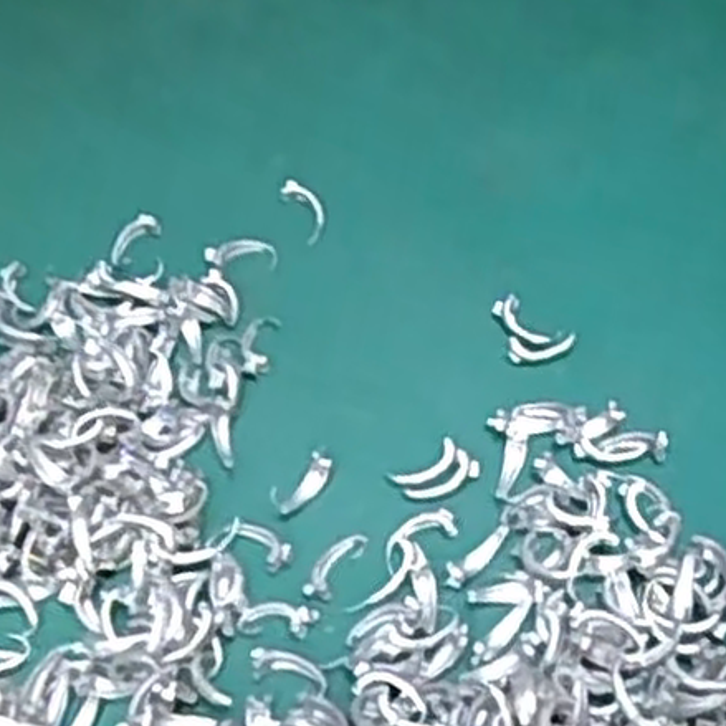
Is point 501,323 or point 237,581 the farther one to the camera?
point 501,323

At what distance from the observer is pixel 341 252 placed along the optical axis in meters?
0.394

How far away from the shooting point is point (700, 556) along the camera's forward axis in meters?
0.310

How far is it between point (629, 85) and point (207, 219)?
0.504 feet

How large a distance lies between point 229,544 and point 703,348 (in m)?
0.147

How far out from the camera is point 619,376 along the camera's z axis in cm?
34.6

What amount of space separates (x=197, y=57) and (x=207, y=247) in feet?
0.349

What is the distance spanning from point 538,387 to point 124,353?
0.122 m

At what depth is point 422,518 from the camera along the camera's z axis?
0.330 metres

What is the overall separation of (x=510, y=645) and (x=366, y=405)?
8.7 centimetres

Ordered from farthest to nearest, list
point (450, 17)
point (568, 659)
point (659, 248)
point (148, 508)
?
point (450, 17)
point (659, 248)
point (148, 508)
point (568, 659)

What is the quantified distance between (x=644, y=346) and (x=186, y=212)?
157mm

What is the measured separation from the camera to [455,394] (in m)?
0.353

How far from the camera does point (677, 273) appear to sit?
1.209 ft

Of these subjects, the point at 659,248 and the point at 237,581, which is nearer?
the point at 237,581

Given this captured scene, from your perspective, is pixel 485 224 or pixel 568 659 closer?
pixel 568 659

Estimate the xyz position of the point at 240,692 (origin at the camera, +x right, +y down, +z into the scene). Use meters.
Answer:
(-0.029, 0.081, 0.308)

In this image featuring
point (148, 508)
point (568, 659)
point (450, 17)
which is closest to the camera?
point (568, 659)

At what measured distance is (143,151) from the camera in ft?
1.412

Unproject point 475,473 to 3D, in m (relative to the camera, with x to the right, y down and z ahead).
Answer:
(0.032, 0.031, 0.335)

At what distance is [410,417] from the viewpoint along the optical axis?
352mm

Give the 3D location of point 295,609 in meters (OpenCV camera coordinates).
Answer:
(-0.017, 0.064, 0.320)

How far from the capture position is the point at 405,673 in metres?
0.303
